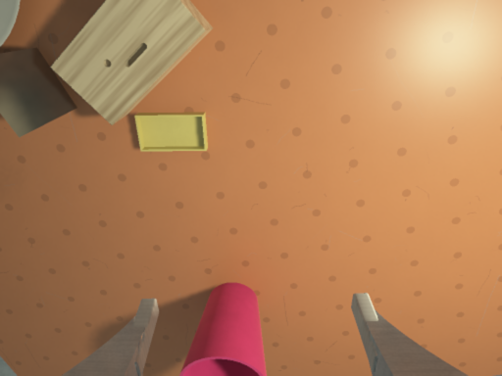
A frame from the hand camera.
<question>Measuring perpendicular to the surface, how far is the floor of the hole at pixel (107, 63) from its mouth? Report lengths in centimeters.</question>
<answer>0.4</answer>
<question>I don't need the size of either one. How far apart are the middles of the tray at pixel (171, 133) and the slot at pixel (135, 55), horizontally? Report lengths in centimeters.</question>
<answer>7.3</answer>
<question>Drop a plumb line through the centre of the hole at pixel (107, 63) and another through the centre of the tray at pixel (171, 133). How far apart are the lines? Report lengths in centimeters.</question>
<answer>7.6</answer>
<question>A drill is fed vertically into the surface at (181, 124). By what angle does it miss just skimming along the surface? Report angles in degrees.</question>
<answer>90</answer>
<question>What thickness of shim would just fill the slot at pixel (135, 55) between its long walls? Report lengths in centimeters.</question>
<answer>0.5</answer>
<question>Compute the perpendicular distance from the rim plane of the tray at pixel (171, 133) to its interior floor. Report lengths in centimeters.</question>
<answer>0.8</answer>
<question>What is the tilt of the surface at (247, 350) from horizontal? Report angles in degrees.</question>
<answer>83</answer>
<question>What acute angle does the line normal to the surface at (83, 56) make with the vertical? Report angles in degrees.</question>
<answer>0</answer>
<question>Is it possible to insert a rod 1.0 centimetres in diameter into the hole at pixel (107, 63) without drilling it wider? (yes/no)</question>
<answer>no</answer>
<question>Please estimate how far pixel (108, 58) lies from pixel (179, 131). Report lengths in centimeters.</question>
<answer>9.0</answer>
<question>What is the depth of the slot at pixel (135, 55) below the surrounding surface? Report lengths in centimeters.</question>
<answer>0.8</answer>
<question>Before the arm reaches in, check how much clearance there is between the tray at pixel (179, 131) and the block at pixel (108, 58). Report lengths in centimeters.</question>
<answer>0.6</answer>
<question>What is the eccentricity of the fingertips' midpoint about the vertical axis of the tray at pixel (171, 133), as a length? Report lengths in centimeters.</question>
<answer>8.6</answer>
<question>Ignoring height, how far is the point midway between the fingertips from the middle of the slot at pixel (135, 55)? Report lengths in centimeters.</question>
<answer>12.3</answer>
